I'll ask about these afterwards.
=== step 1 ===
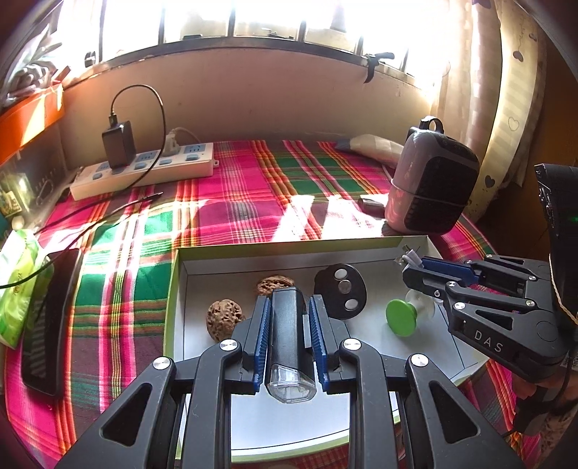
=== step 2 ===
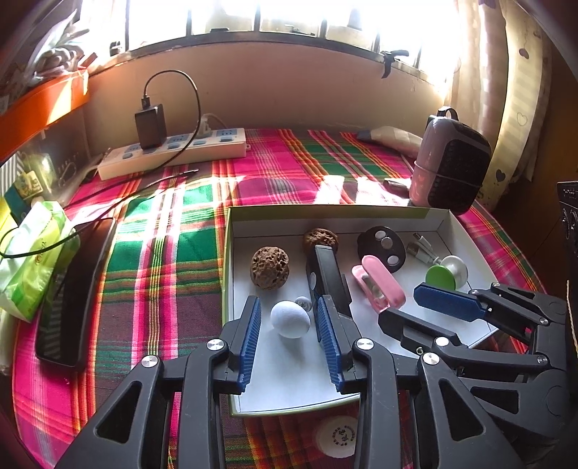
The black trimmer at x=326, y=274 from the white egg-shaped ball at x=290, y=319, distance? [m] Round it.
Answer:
0.04 m
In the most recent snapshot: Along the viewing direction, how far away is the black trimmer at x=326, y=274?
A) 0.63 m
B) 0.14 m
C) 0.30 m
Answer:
B)
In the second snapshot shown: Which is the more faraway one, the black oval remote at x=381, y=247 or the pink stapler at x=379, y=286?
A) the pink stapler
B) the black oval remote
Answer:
B)
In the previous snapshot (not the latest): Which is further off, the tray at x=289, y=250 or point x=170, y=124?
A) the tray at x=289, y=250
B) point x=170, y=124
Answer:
B)
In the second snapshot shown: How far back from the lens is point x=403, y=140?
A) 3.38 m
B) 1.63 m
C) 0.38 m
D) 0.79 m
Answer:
C)
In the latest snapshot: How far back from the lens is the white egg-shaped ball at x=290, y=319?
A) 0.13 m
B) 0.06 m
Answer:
A)
